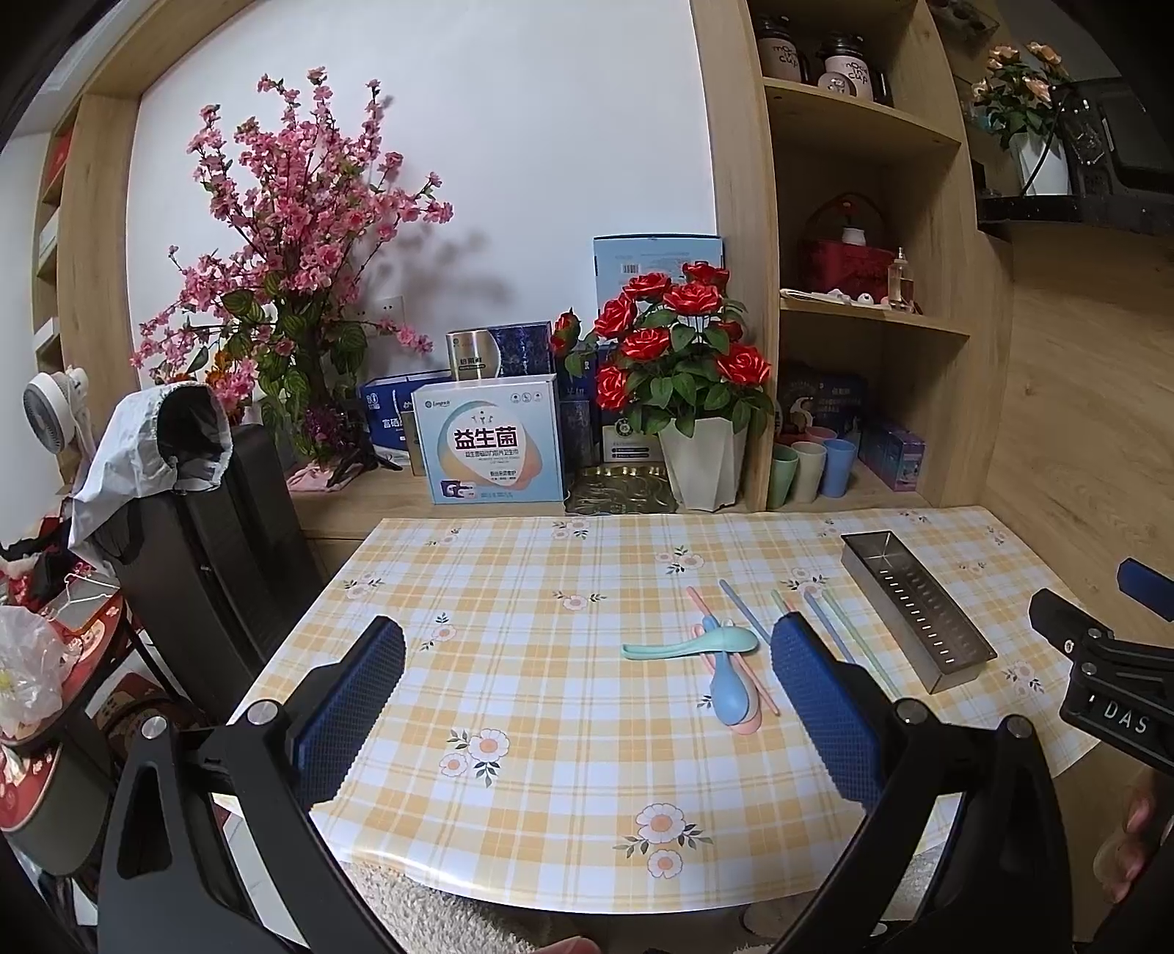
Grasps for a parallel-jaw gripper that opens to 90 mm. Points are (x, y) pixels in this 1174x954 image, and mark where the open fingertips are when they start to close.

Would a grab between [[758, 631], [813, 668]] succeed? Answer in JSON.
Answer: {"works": false, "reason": "misses"}

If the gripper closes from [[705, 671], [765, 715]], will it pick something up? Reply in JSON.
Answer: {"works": true}

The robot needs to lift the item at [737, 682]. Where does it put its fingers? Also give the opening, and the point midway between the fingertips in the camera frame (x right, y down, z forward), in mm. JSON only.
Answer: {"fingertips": [[701, 679], [762, 644]], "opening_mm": 88, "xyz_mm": [158, 182, 432]}

